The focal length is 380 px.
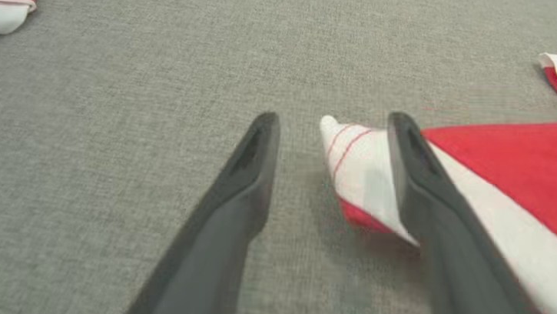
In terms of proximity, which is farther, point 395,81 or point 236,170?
point 395,81

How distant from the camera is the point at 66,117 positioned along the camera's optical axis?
16.8 centimetres

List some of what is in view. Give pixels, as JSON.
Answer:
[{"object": "garment", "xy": [359, 169]}]

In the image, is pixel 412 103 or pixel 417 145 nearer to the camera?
pixel 417 145

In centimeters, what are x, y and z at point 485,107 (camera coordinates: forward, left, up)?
(18.2, -10.8, 2.5)

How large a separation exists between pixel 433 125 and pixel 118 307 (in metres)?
0.145

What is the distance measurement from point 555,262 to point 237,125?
0.127m

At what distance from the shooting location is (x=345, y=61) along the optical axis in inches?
7.77

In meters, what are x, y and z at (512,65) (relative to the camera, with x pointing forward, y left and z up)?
(0.205, -0.140, 0.054)

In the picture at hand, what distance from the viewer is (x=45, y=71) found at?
18.4cm

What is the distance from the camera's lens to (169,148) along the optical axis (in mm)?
161

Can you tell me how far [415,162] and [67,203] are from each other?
0.407 ft

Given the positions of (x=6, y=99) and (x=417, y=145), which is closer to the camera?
(x=417, y=145)

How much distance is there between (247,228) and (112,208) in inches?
3.32

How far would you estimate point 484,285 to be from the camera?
0.062 metres

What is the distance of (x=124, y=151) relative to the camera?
0.159m

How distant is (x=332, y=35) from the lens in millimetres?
212

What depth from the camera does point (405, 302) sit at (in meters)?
0.129
